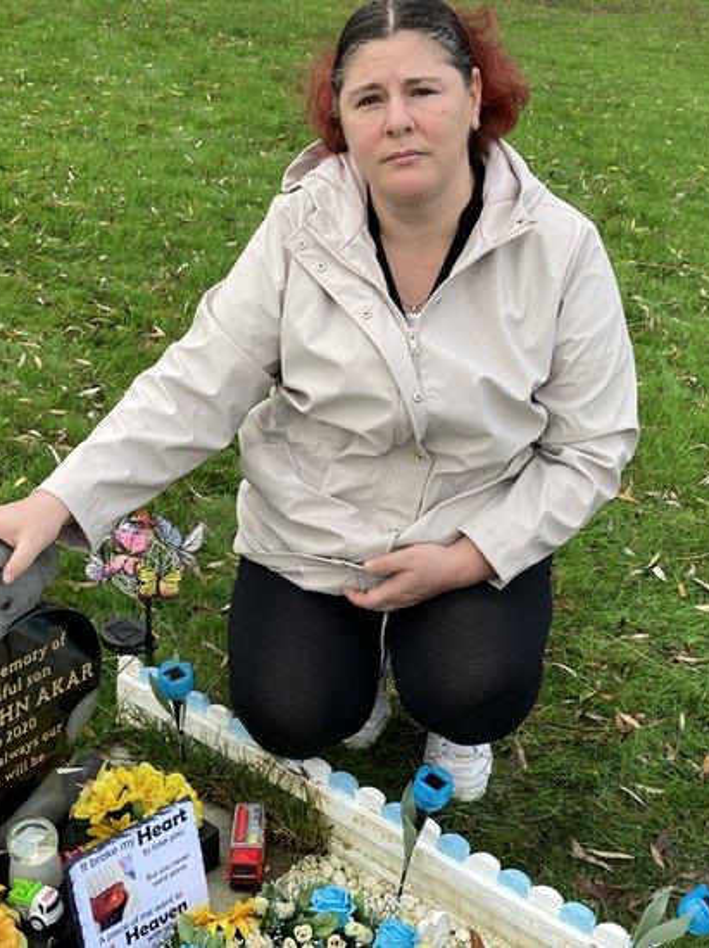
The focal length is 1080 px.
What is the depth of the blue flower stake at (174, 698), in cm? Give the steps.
Endpoints: (152, 671), (187, 762)
Actual span ≈ 26.1 cm
Apparent span = √((187 - 152)² + (762 - 671)²) = 97 px
Depth = focal length × actual span / apparent span = 1080 × 26.1 / 97 = 290.6 cm
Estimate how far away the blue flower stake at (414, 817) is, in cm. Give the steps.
Endpoints: (453, 781), (395, 892)
Actual span ≈ 28.5 cm
Apparent span = √((453 - 395)² + (892 - 781)²) = 125 px
Depth = focal length × actual span / apparent span = 1080 × 28.5 / 125 = 246.2 cm
